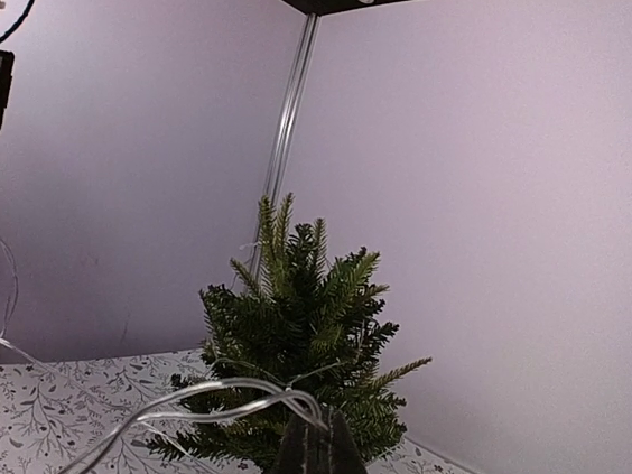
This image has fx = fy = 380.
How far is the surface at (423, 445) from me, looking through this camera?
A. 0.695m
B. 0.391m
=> A. 0.695m
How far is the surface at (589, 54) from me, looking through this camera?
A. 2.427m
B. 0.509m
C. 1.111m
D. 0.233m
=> B. 0.509m
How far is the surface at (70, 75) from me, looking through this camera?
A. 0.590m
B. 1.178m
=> A. 0.590m
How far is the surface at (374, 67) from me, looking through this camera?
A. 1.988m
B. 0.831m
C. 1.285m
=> B. 0.831m
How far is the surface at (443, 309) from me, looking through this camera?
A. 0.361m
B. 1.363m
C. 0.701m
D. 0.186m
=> C. 0.701m
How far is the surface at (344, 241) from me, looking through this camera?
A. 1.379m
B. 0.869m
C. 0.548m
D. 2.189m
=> B. 0.869m
